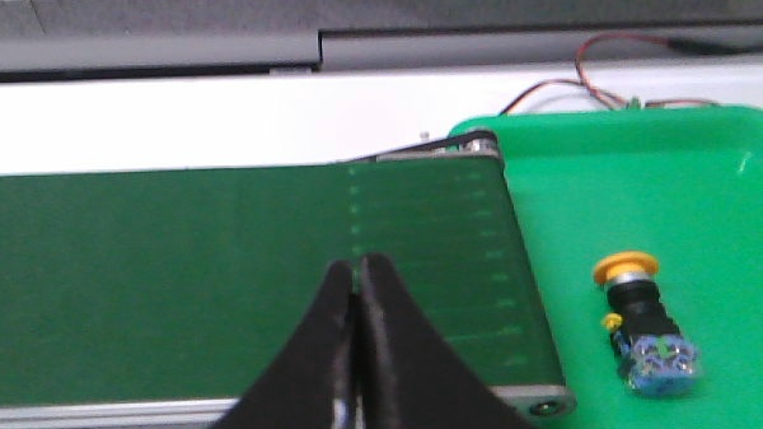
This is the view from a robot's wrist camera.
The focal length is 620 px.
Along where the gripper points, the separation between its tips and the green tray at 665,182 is 317 millimetres.
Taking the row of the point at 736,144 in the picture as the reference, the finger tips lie below it.
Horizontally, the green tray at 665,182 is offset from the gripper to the right.
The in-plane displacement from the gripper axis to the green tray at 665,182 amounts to 220 millimetres to the right and 120 millimetres down.
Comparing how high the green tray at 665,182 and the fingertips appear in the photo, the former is higher.
